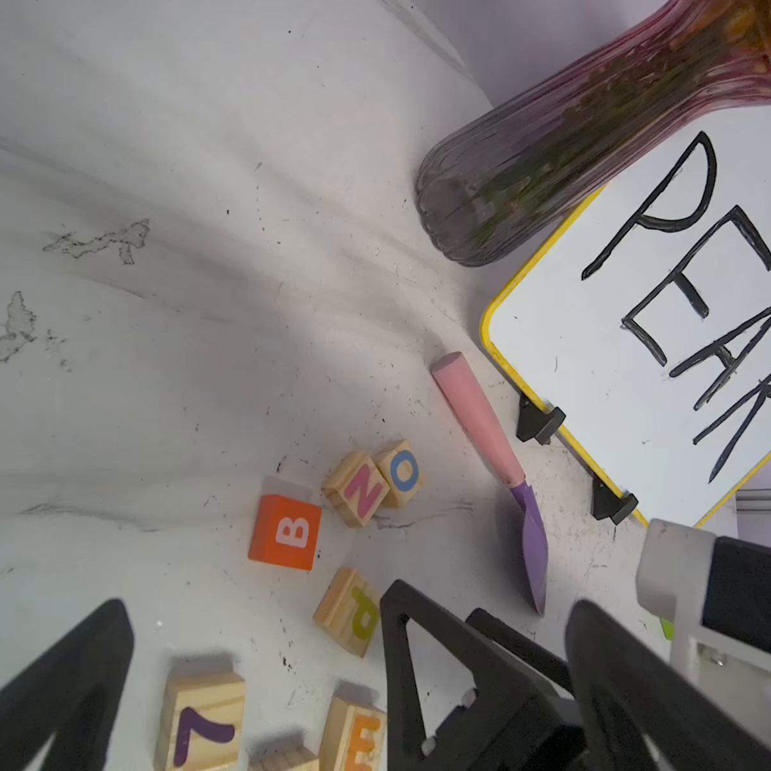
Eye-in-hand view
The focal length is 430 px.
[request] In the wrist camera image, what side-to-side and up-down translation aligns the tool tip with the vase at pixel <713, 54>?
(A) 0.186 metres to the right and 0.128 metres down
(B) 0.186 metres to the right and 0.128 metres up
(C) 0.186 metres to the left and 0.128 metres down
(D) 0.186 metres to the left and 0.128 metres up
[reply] (B) 0.186 metres to the right and 0.128 metres up
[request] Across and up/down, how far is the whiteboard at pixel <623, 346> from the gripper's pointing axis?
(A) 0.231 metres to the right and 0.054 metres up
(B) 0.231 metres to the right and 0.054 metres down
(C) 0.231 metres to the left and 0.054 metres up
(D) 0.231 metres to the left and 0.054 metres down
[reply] (B) 0.231 metres to the right and 0.054 metres down
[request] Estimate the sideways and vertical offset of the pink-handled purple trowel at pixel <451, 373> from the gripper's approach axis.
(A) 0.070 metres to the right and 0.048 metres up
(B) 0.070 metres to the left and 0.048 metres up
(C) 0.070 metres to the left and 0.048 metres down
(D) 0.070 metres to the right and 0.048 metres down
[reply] (D) 0.070 metres to the right and 0.048 metres down
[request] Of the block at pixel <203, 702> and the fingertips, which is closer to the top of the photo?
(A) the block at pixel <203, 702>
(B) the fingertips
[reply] (B) the fingertips
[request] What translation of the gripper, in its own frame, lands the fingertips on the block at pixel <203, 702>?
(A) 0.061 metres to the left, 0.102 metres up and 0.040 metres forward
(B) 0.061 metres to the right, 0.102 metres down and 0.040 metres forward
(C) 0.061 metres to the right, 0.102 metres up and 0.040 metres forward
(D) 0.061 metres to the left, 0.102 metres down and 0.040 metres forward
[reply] (D) 0.061 metres to the left, 0.102 metres down and 0.040 metres forward
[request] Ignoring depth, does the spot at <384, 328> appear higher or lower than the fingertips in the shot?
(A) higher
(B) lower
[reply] (A) higher
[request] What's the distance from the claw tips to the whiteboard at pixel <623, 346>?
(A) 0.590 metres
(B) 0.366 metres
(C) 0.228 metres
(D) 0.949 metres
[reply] (B) 0.366 metres
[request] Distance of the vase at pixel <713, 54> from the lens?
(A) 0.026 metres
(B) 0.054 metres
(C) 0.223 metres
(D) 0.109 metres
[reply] (C) 0.223 metres
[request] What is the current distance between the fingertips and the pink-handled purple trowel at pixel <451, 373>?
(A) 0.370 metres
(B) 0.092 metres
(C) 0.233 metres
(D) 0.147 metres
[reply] (C) 0.233 metres
